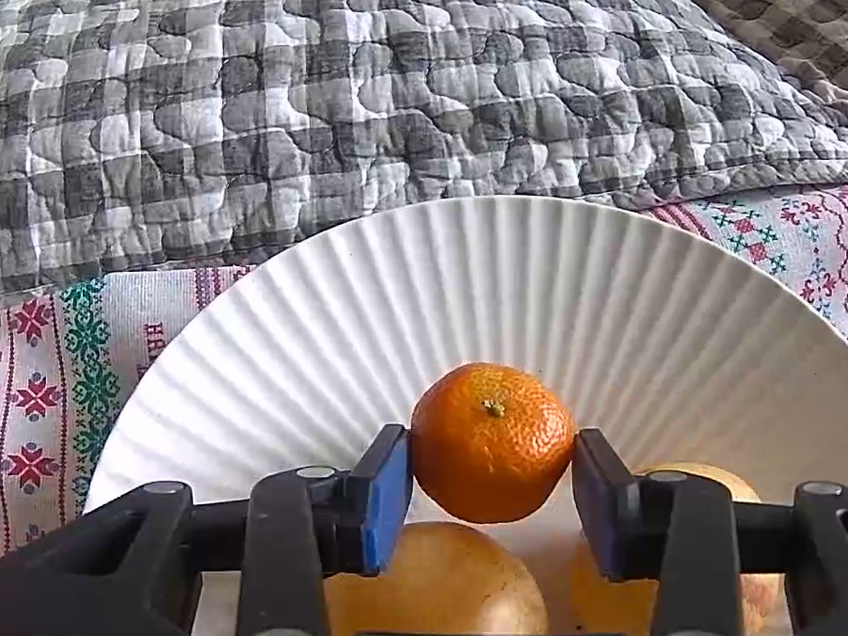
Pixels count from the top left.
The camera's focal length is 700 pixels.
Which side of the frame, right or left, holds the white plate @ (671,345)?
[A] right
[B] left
[A]

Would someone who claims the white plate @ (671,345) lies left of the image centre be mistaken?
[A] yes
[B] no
[A]

